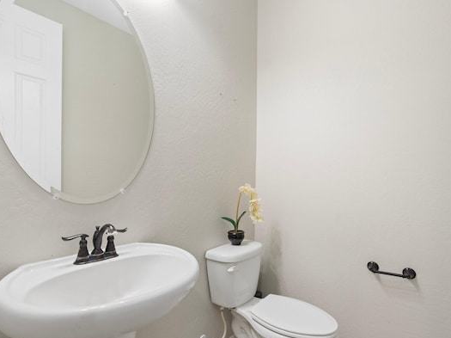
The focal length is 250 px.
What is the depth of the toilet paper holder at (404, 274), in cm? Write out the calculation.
Opposite edges: (366, 266), (416, 275)
True span ≈ 25.0 cm
Span in pixels = √((416 - 366)² + (275 - 266)²) = 51 px
Depth = focal length × true span / span in pixels = 250 × 25.0 / 51 = 122.5 cm
